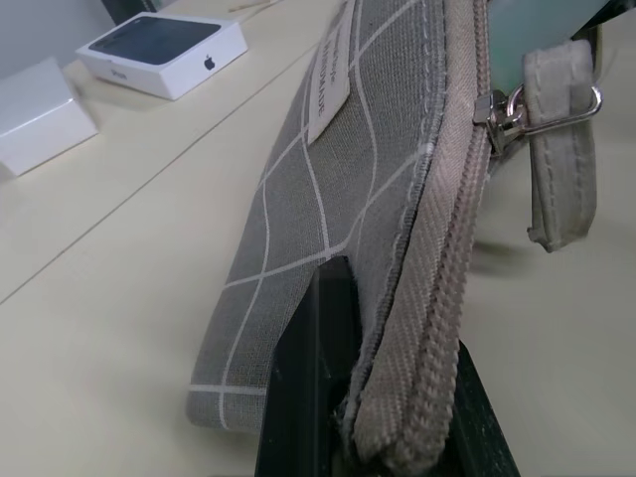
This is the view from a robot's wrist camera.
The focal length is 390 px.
Taking depth into account, what's the distance between the surface at [324, 361] and the surface at [426, 131]?
(A) 4.6 cm
(B) 13.5 cm
(C) 7.9 cm
=> (A) 4.6 cm
between the surface at [247, 382] and the surface at [426, 131] which is further from camera
(A) the surface at [247, 382]
(B) the surface at [426, 131]
=> (A) the surface at [247, 382]
What depth would a depth sensor at the camera report for the grid pouch at [328, 229]?
(A) 6.1 cm
(B) 37.5 cm
(C) 20.5 cm
(D) 11.2 cm
=> (D) 11.2 cm
Could you estimate how much farther the surface at [228, 98] is from the camera than the surface at [332, 100]?
(A) 41.0 cm
(B) 19.5 cm
(C) 9.3 cm
=> (B) 19.5 cm
